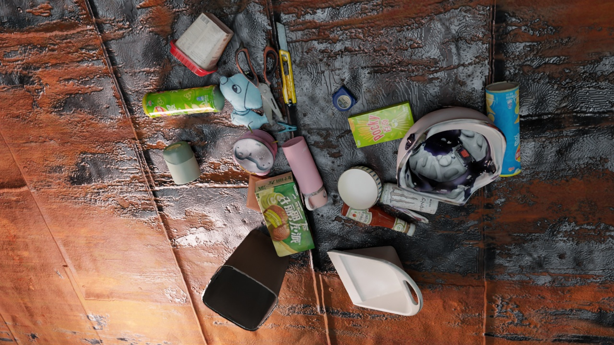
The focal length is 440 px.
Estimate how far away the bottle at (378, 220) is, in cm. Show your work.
Opposite edges: (341, 207), (415, 226)
True span across the view ≈ 21.0 cm
Span in pixels = √((415 - 341)² + (226 - 207)²) = 76 px
Depth = focal length · true span / span in pixels = 440 · 21.0 / 76 = 121.6 cm
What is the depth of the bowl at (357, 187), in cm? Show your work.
Opposite edges: (337, 186), (382, 186)
True span across the view ≈ 11.8 cm
Span in pixels = 382 - 337 = 45 px
Depth = focal length · true span / span in pixels = 440 · 11.8 / 45 = 115.4 cm
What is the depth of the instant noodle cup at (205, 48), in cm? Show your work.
Opposite edges: (222, 21), (184, 65)
True span across the view ≈ 14.1 cm
Span in pixels = √((222 - 184)² + (65 - 21)²) = 58 px
Depth = focal length · true span / span in pixels = 440 · 14.1 / 58 = 107.0 cm
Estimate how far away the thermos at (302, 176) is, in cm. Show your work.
Opposite edges: (292, 138), (320, 207)
True span across the view ≈ 20.2 cm
Span in pixels = √((320 - 292)² + (207 - 138)²) = 74 px
Depth = focal length · true span / span in pixels = 440 · 20.2 / 74 = 120.1 cm
